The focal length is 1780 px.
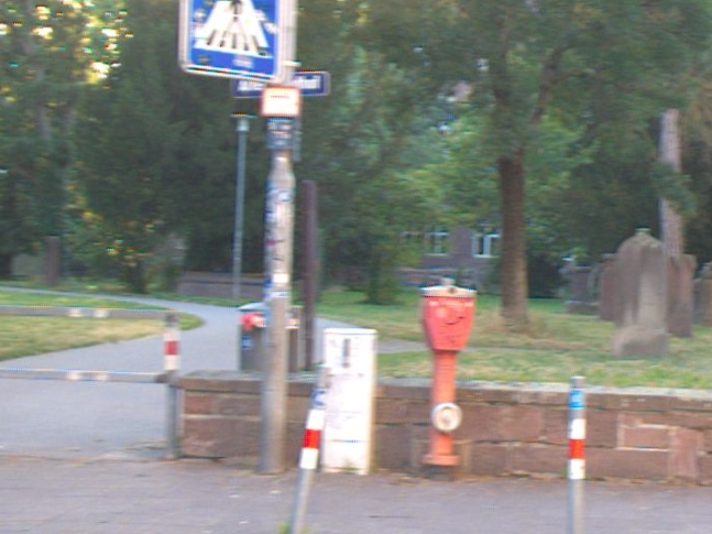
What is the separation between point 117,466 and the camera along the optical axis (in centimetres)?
1275

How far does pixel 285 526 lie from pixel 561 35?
17.8 m

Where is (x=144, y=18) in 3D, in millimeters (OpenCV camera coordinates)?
(-6560, -7425, 56796)

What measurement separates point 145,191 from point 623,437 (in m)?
43.0

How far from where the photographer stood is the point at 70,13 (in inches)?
3105

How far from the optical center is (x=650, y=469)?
1202cm

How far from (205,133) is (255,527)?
43372 mm

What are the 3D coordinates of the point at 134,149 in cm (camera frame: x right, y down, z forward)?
(-671, -343, 5534)

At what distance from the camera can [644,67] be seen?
27155 mm

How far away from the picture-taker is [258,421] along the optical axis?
12491 millimetres

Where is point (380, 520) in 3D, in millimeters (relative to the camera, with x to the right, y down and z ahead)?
(145, 1436, 10637)

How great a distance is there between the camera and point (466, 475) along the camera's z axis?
1225 centimetres

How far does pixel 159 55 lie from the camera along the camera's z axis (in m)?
54.8

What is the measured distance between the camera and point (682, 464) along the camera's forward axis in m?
12.0

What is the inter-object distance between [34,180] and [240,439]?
65393 mm

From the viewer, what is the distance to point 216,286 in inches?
2163

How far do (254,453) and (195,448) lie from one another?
17.1 inches

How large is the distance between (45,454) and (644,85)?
15.5 m
